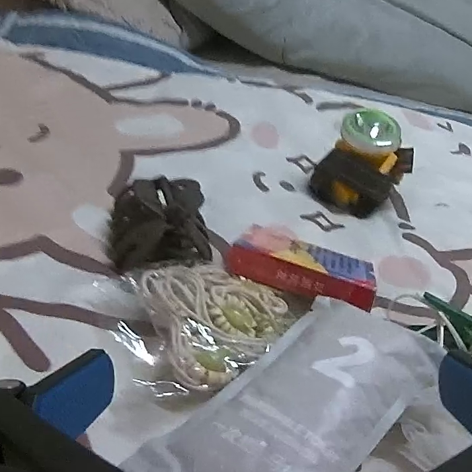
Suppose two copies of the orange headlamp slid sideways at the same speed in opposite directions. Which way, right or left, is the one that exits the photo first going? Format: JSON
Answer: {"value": "right"}
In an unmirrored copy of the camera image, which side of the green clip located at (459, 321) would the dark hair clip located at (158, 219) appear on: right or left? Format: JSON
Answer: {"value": "left"}
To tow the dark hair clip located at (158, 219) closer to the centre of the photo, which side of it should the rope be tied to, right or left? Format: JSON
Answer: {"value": "right"}
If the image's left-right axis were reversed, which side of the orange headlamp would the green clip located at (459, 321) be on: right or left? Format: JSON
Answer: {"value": "left"}
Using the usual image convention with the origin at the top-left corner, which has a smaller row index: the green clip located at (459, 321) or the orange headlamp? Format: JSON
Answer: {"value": "the orange headlamp"}
